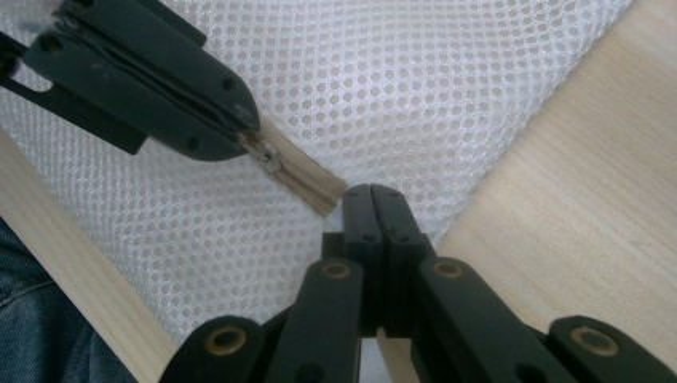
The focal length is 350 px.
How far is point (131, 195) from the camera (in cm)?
11.8
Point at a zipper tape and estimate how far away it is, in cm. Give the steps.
Position in the image: (308, 176)
Opposite edges: (278, 181), (303, 152)
Apparent span = sqrt((303 - 278)^2 + (181 - 152)^2) = 38 px
Physical span: about 1.2 cm
Distance from the camera = focal length * physical span / apparent span = 350 * 1.2 / 38 = 11.1 cm
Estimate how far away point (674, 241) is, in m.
0.101
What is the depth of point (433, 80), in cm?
10.8
